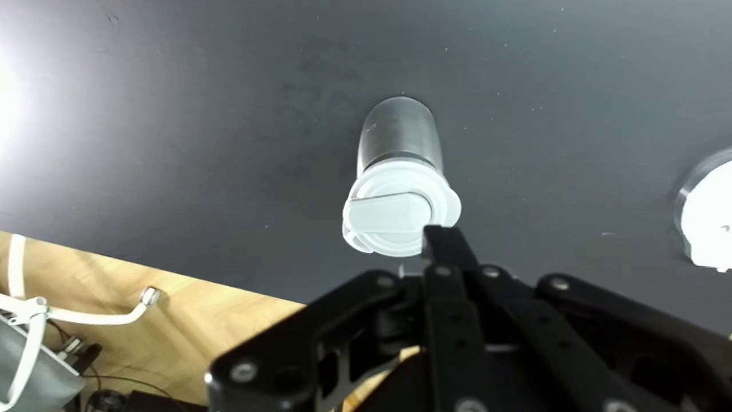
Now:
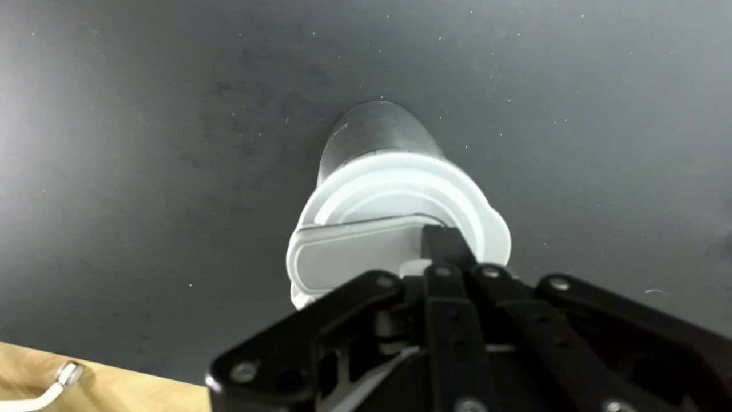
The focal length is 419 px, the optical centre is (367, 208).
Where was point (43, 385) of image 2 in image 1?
[129, 305]
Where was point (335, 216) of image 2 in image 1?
[368, 193]
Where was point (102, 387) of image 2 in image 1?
[176, 308]
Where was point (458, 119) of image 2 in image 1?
[459, 108]
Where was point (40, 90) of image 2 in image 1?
[163, 91]
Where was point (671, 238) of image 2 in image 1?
[624, 195]
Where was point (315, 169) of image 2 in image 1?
[355, 147]
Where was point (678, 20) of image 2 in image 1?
[630, 31]
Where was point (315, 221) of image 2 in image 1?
[357, 196]
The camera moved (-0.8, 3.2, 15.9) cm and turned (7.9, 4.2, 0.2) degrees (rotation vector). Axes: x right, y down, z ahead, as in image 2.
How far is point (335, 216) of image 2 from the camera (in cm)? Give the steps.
Same point in image 1: (368, 193)
Lens distortion: small
Corrected for the turn = (368, 193) rotated by (-7.9, -4.2, -0.2) degrees = (337, 251)
Disparity in y = 251 − 216 = 35 px
Pixels from centre = 251 − 208 = 43 px
Depth = (focal length × move down − pixels from centre × move ahead) ÷ disparity = (419 × 3.2 − 43 × 15.9) ÷ 35 = (1340.8 − 683.7) ÷ 35 = 657.1 ÷ 35 = 18.8 cm
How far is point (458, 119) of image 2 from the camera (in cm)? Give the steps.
Same point in image 1: (459, 108)
Lens distortion: small
Corrected for the turn = (459, 108) rotated by (-7.9, -4.2, -0.2) degrees = (425, 168)
Disparity in y = 168 − 119 = 49 px
Pixels from centre = 168 − 208 = -40 px
Depth = (focal length × move down − pixels from centre × move ahead) ÷ disparity = (419 × 3.2 − (-40) × 15.9) ÷ 49 = (1340.8 − (-636)) ÷ 49 = 1976.8 ÷ 49 = 40.3 cm
